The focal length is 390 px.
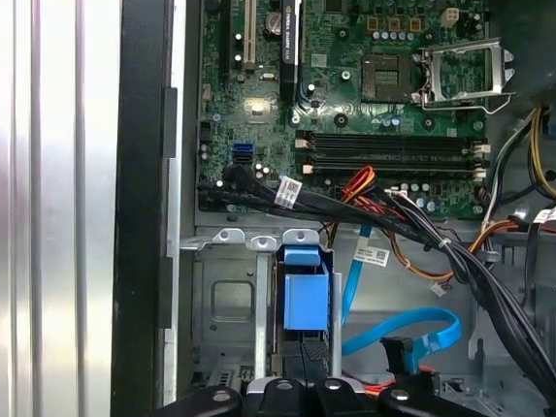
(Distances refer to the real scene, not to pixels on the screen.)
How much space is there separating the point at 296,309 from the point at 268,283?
1.9cm

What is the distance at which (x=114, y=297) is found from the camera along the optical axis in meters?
0.165

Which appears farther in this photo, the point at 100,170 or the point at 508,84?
the point at 100,170

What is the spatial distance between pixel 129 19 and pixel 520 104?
0.300 metres

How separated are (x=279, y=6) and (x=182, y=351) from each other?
0.288 m

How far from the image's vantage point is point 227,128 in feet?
1.065

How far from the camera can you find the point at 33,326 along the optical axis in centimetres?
33.6

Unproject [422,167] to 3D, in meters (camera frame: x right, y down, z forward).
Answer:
(0.118, -0.034, 0.315)

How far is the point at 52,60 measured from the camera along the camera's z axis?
341mm

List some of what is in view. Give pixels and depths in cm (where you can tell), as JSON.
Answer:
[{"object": "blue data cable", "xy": [413, 315]}, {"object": "disk", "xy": [304, 301], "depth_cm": 18.2}]

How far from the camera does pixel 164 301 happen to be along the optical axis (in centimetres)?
16.9

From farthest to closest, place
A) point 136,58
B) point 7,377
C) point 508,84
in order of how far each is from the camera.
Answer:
point 7,377 > point 508,84 > point 136,58

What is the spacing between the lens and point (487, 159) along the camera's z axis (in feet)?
1.103

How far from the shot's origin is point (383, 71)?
0.329 m

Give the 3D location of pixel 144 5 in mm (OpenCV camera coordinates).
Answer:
(-59, -89, 168)

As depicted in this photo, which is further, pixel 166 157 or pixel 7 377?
pixel 7 377

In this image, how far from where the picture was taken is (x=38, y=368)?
33.5cm

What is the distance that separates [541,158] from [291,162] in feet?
0.731
